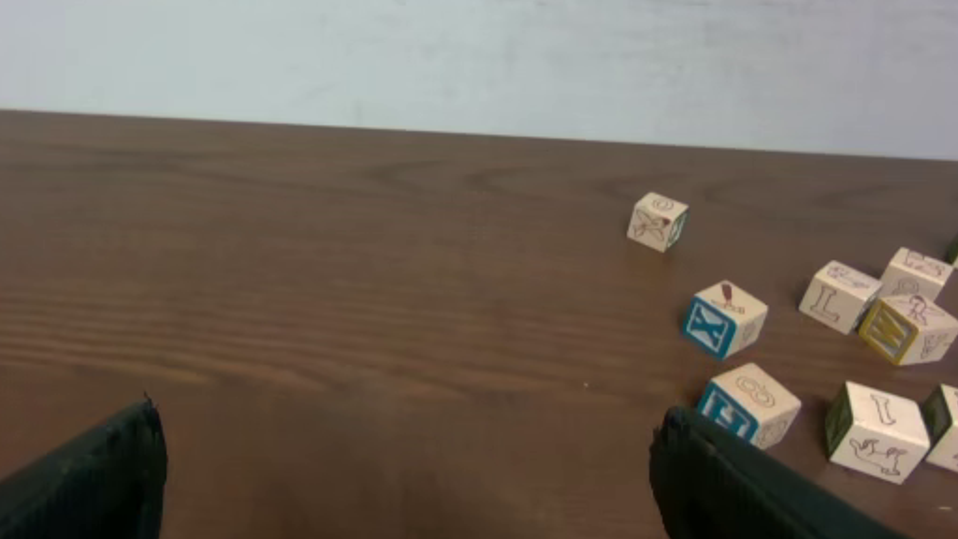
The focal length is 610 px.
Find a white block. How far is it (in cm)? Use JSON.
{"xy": [841, 294], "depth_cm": 37.1}
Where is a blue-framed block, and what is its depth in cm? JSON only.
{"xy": [711, 326], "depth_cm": 35.0}
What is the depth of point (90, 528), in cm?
7.6
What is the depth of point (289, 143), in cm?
59.0
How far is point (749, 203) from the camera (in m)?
0.52
